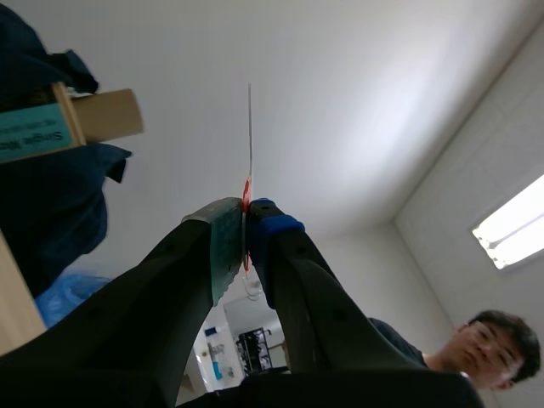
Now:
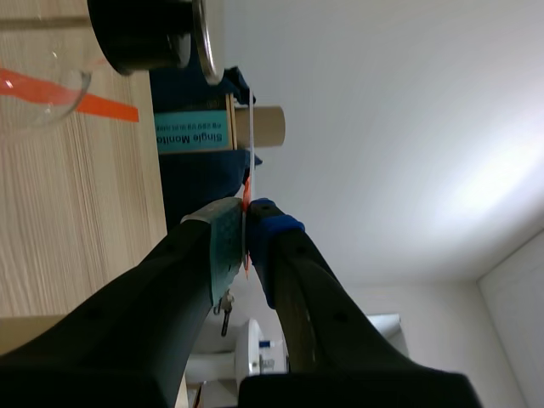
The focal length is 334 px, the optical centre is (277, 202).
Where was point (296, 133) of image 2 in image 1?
[180, 113]
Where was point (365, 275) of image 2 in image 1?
hidden
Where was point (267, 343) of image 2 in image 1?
[213, 330]
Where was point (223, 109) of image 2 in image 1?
[54, 102]
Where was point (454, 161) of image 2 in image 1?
[345, 115]
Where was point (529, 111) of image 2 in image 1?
[398, 56]
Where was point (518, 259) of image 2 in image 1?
[421, 194]
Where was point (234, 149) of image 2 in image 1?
[81, 145]
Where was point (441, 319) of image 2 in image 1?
[368, 262]
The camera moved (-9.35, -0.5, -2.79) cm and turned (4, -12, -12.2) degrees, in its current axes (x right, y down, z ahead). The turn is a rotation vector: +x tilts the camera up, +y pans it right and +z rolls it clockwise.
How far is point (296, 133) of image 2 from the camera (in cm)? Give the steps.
In image 1: (180, 113)
Lens distortion: small
Without the rotation = (180, 113) rotated by (-4, 12, 12.2) degrees = (270, 130)
Shift in x = 270 - 296 = -26 px
Pixels from centre = 270 - 277 = -7 px
Depth = (focal length × move right - pixels from centre × move ahead) / shift = (334 × (-9.35) - (-7) × (-2.79)) / (-26) = (-3122.9 - 19.53) / (-26) = -3142.43 / (-26) = 120.9 cm
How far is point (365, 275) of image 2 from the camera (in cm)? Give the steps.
In image 1: hidden, so can't triangulate
Depth ≈ 232.6 cm
